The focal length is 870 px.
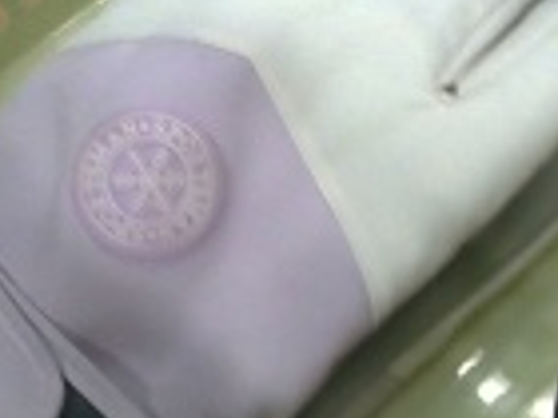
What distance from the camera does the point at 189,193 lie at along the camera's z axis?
0.17 metres

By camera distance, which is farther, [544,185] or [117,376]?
[544,185]

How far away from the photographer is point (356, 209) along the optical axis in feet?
0.56

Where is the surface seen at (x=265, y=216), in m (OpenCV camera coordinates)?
(-0.003, 0.002, 0.170)

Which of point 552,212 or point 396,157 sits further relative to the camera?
point 552,212

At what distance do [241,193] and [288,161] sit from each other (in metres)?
0.01

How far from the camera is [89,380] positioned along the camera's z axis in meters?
0.15

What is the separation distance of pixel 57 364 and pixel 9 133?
2.14 inches

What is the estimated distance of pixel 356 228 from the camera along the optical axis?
6.64 inches

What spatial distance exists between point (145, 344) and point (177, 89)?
2.04 inches

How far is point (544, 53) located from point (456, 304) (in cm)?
5.5

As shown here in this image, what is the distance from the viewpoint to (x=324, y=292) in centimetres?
16.5

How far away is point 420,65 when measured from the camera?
0.589 ft

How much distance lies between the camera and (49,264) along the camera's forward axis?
0.17 meters

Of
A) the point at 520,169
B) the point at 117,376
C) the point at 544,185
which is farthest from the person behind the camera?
the point at 544,185

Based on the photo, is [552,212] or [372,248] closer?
[372,248]

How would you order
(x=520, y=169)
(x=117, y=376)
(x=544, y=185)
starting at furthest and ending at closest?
1. (x=544, y=185)
2. (x=520, y=169)
3. (x=117, y=376)

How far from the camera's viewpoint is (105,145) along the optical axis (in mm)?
173

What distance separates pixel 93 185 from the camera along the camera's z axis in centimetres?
17.0

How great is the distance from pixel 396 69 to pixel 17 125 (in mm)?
79

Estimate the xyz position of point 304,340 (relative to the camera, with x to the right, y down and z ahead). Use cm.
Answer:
(0.4, 2.5, 16.2)

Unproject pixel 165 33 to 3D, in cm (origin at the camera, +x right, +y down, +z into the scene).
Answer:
(-2.4, -3.7, 18.3)

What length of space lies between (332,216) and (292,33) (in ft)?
0.13
